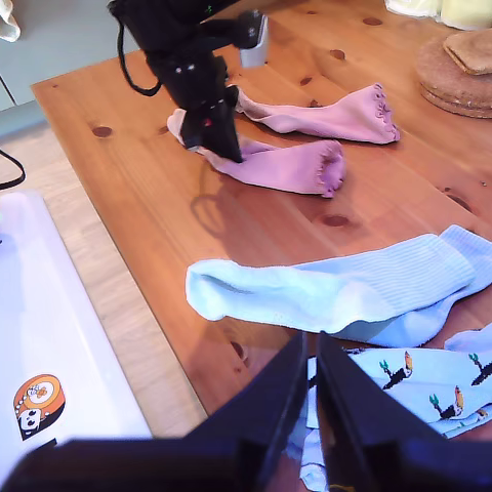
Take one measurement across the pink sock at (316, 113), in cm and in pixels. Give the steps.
True size ≈ 19.0 cm
Endpoints: (244, 113), (390, 113)
Size in the image = 390 - 244 = 146 px
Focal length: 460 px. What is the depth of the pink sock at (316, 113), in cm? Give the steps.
Distance from the camera = focal length * true size / size in the image = 460 * 19.0 / 146 = 59.9 cm
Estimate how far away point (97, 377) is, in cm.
35.9
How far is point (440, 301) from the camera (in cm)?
38.6
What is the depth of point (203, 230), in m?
0.485
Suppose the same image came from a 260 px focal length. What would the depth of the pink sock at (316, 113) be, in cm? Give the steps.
Distance from the camera = focal length * true size / size in the image = 260 * 19.0 / 146 = 33.8 cm
